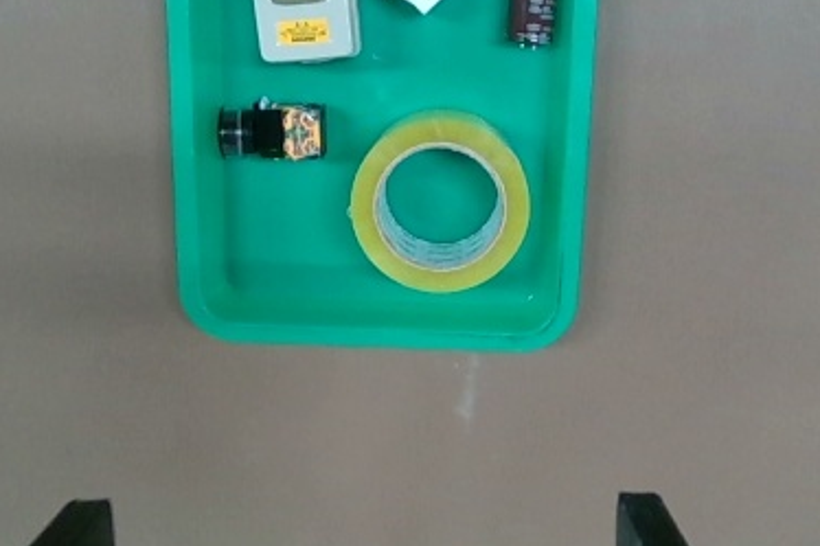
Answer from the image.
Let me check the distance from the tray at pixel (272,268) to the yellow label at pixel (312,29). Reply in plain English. The 3D distance between the tray at pixel (272,268) and the yellow label at pixel (312,29) comes to 0.178 metres.
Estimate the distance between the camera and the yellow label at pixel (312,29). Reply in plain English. As far as I can tell, the yellow label at pixel (312,29) is 0.501 metres from the camera.
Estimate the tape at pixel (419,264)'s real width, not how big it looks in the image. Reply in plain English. Edge to edge, the tape at pixel (419,264) spans 0.109 metres.
